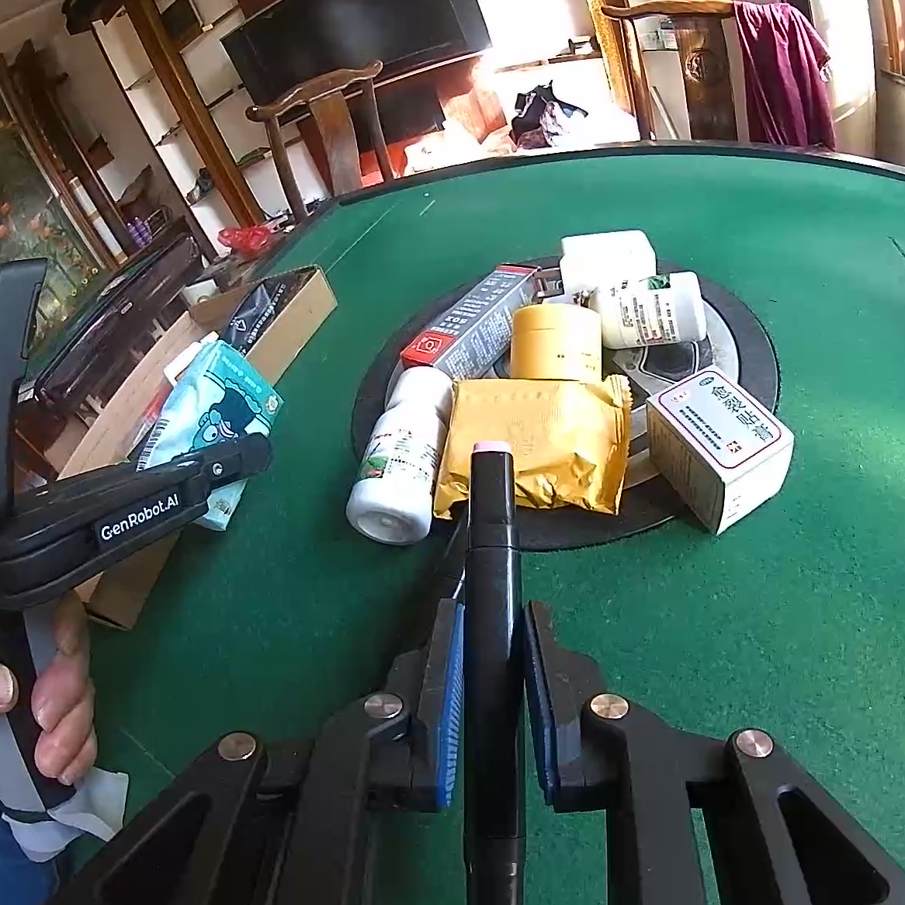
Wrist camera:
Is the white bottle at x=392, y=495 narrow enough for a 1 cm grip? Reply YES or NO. NO
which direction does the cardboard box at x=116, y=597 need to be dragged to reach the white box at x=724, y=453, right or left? right
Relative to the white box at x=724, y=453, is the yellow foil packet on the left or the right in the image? left
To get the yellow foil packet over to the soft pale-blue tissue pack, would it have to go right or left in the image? left
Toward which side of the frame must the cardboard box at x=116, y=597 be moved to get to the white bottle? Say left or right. right
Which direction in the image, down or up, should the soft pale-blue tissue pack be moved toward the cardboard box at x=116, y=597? down
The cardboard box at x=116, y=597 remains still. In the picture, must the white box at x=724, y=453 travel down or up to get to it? down
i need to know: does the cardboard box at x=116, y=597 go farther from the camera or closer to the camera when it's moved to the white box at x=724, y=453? closer
